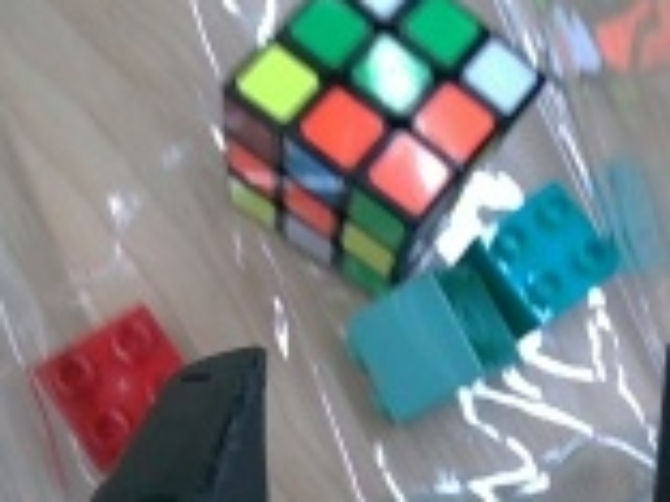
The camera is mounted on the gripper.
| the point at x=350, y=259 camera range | 25 centimeters |
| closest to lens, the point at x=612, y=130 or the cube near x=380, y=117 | the cube near x=380, y=117 |
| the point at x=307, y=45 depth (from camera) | 22 centimeters |
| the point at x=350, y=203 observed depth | 22 centimeters |
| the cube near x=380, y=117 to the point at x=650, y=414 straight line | 12 centimeters |
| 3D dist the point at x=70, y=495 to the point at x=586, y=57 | 20 centimeters |
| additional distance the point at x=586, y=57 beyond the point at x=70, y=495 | 7 centimeters |
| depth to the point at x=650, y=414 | 27 centimeters |
